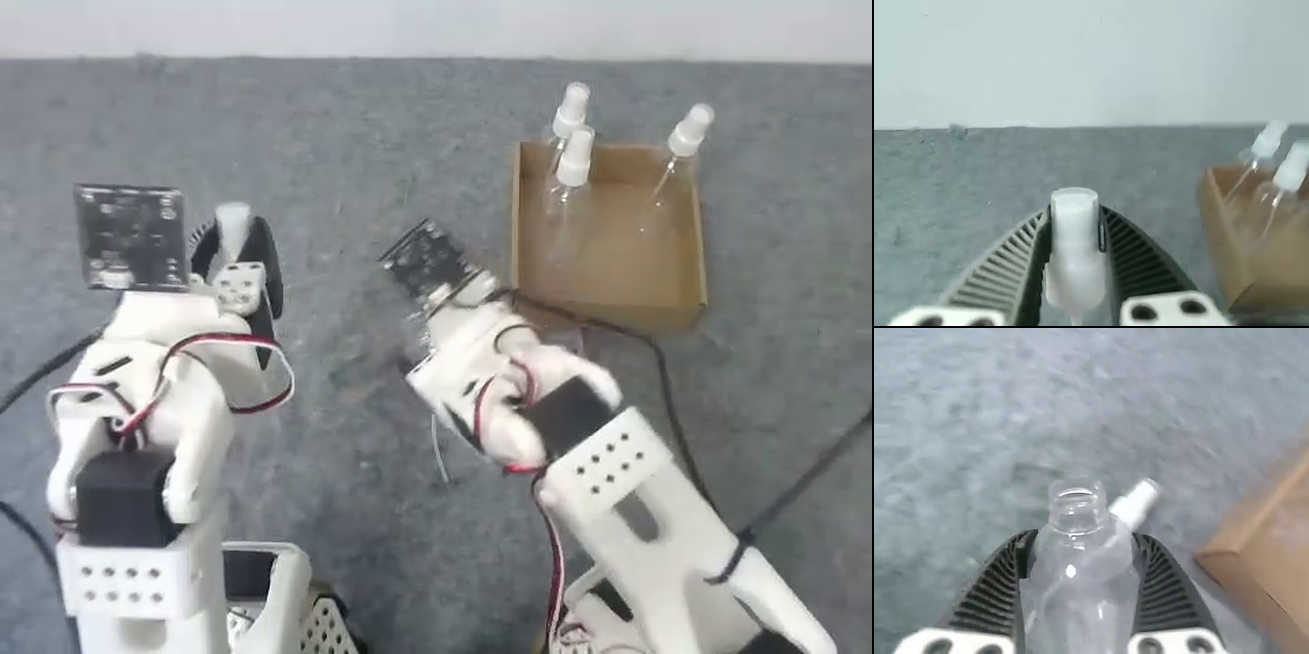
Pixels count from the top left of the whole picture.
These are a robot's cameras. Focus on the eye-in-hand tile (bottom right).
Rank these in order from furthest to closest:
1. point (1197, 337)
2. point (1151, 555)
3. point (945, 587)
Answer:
1. point (1197, 337)
2. point (945, 587)
3. point (1151, 555)

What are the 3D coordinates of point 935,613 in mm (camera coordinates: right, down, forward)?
(-111, 84, 211)

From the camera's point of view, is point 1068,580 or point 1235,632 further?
point 1235,632

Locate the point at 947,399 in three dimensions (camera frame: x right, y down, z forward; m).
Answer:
(-0.124, -0.076, 0.254)

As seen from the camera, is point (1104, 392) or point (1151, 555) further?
point (1104, 392)

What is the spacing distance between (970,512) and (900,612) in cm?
7.9

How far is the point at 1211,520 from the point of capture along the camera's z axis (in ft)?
0.827

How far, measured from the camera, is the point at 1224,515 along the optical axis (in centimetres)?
25.4

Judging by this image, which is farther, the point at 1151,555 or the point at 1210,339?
the point at 1210,339

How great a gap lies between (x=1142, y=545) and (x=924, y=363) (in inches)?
9.94

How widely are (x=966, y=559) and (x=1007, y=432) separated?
10.4 centimetres

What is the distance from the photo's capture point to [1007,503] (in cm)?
23.6

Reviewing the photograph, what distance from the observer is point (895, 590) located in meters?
0.212

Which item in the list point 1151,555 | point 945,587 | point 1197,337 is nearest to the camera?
point 1151,555

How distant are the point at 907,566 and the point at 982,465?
8.9 cm

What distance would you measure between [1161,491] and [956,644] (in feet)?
0.667

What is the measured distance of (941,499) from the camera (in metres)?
0.231

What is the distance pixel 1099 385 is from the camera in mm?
273

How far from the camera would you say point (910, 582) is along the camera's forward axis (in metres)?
0.215

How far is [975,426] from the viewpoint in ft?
0.820

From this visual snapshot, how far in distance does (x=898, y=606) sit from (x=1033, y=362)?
217mm

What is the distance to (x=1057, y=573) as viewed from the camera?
4.89 inches

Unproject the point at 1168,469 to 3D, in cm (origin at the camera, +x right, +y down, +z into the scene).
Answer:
(6.0, -1.9, 25.9)
